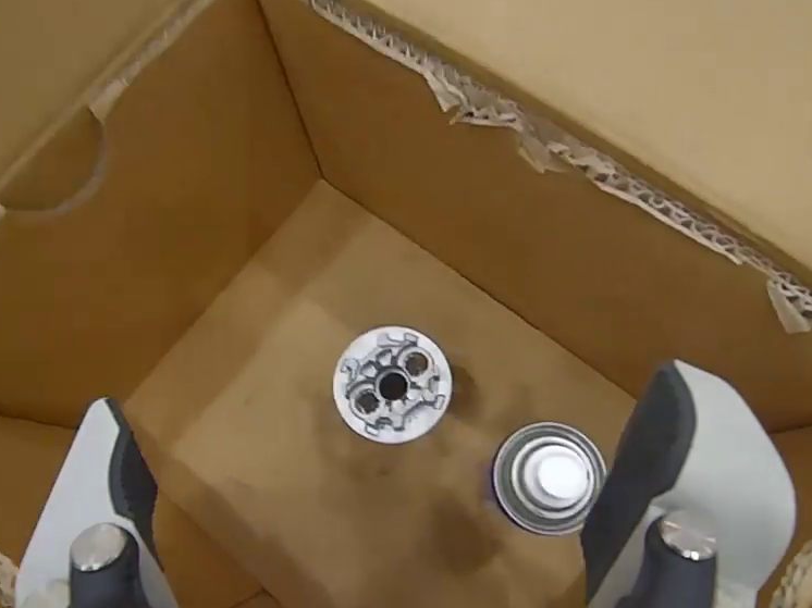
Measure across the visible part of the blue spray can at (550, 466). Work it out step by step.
Physical span ≈ 4.3 cm
Edge pixels: (519, 528), (571, 427)
Apparent span = √((571 - 519)² + (528 - 427)²) = 114 px
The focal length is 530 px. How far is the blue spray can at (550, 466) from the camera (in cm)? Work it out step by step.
Depth = focal length × physical span / apparent span = 530 × 4.3 / 114 = 20.0 cm
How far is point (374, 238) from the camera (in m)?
0.34
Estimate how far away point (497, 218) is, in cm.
23.9
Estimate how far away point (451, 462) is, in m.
0.30
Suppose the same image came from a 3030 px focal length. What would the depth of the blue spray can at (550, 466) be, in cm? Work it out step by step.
Depth = focal length × physical span / apparent span = 3030 × 4.3 / 114 = 114.3 cm
